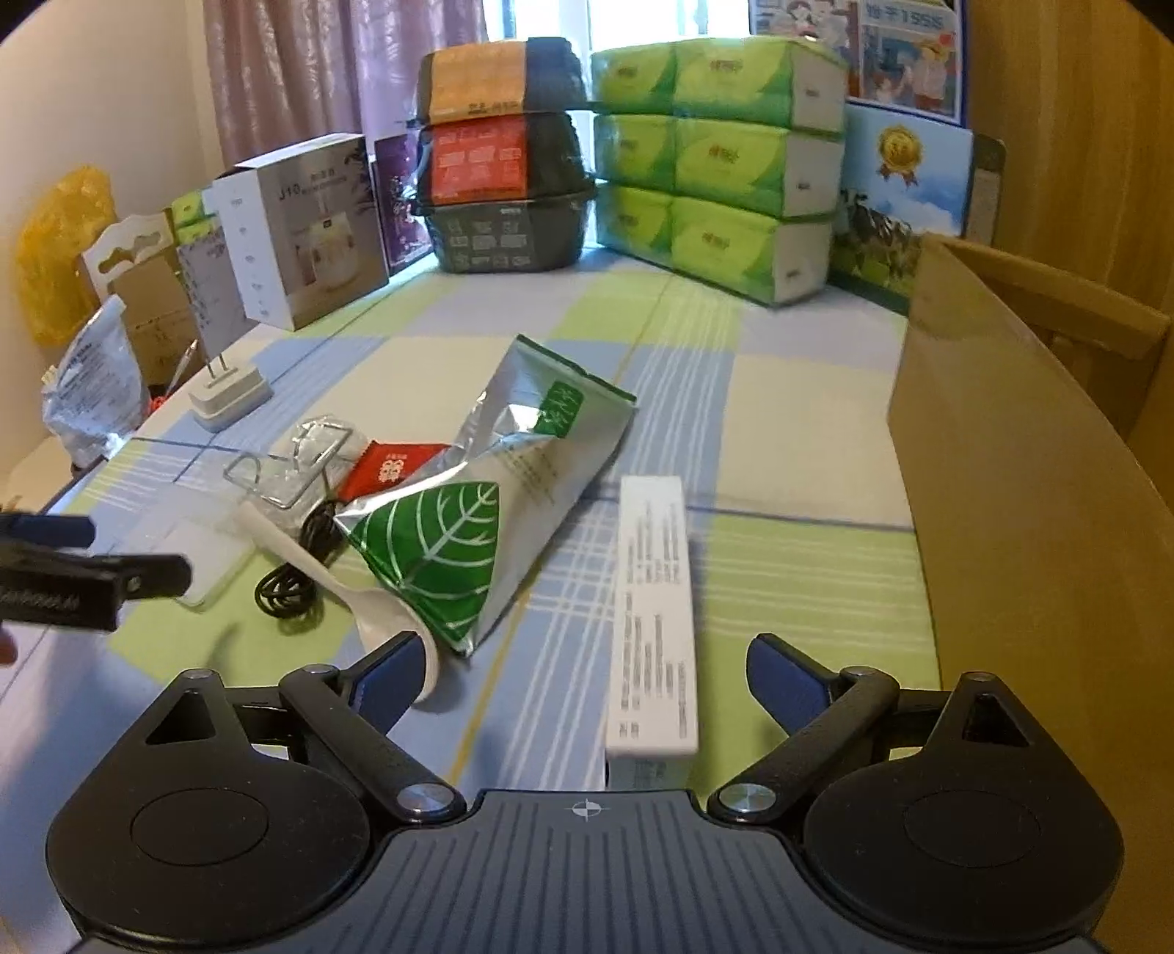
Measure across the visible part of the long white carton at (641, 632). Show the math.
Real size ≈ 2.6 cm
Opposite edges: (612, 632), (694, 632)
Apparent size = 694 − 612 = 82 px
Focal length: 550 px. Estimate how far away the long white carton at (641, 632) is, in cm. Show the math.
Distance = focal length × real size ÷ apparent size = 550 × 2.6 ÷ 82 = 17.4 cm
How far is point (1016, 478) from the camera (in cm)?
14.0
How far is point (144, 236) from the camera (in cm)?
101.0
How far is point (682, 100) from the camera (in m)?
0.405
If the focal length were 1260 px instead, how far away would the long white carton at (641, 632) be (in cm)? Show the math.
Distance = focal length × real size ÷ apparent size = 1260 × 2.6 ÷ 82 = 40.0 cm
